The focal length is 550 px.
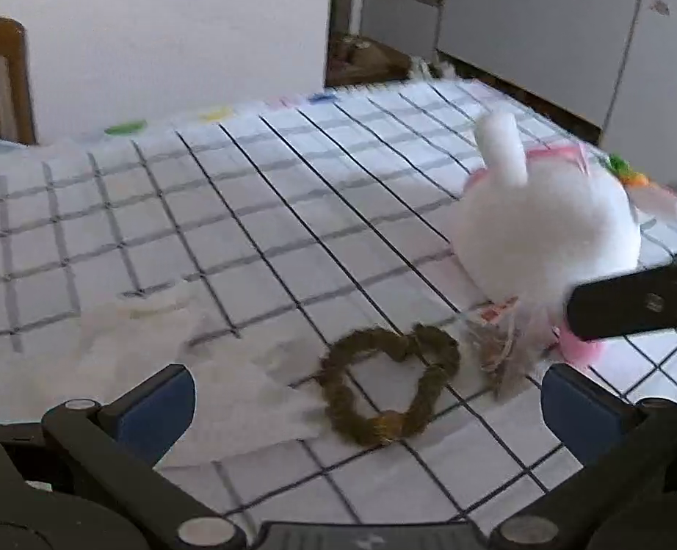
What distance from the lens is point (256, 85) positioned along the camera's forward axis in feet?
4.10

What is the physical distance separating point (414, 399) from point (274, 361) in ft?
0.23

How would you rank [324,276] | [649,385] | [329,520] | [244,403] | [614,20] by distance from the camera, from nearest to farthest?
[329,520] → [244,403] → [649,385] → [324,276] → [614,20]

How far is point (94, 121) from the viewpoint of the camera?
3.496 ft

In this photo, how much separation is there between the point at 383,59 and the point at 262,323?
2707 millimetres

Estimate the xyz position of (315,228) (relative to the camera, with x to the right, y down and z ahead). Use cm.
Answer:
(-1.5, -3.0, 35.6)

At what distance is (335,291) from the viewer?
312 mm

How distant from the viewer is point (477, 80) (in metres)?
2.48

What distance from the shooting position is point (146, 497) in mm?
70

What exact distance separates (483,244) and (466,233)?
1.5 cm

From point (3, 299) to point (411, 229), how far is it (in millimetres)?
263

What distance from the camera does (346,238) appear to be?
13.83 inches

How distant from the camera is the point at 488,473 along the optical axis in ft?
0.74

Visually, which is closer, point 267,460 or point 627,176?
point 267,460

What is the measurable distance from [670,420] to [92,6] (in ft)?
3.75

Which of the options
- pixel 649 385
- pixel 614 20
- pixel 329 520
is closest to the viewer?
pixel 329 520

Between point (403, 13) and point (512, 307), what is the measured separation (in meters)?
2.74

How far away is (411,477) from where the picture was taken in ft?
0.73

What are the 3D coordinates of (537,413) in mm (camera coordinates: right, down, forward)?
(96, 68, 250)

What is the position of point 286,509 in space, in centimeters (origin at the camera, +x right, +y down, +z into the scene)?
(-2.2, 9.4, 20.7)

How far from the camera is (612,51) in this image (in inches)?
69.86

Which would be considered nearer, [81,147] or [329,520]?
[329,520]

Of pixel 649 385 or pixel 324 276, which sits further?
pixel 324 276
